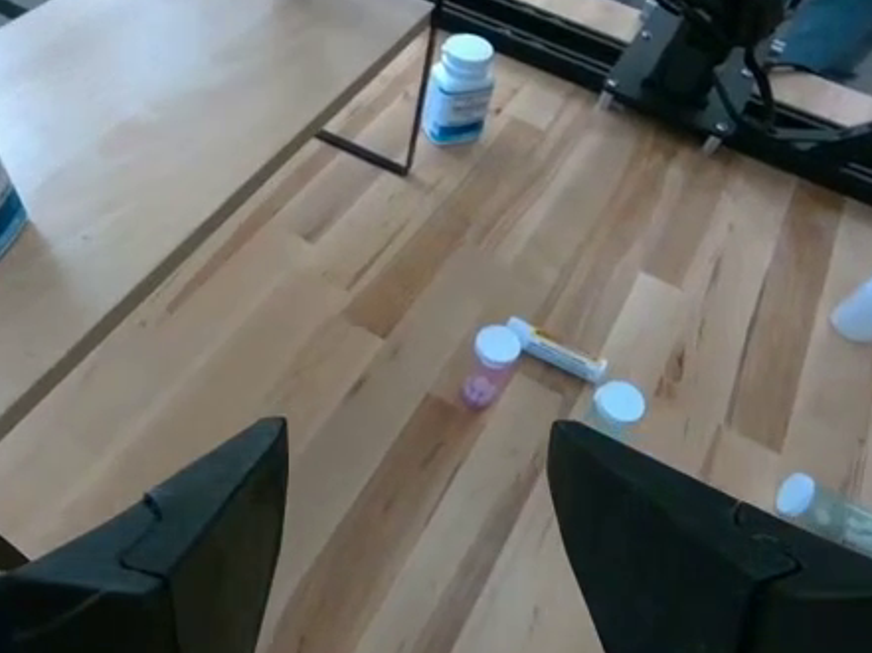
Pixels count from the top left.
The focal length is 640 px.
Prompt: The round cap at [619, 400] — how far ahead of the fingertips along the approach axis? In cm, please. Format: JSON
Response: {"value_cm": 23.4}

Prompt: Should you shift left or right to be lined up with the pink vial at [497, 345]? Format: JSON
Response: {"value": "right"}

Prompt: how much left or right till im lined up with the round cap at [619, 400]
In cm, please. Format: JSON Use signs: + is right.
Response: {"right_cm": 13.0}

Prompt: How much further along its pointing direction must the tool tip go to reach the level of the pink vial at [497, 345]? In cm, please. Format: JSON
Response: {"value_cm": 25.9}

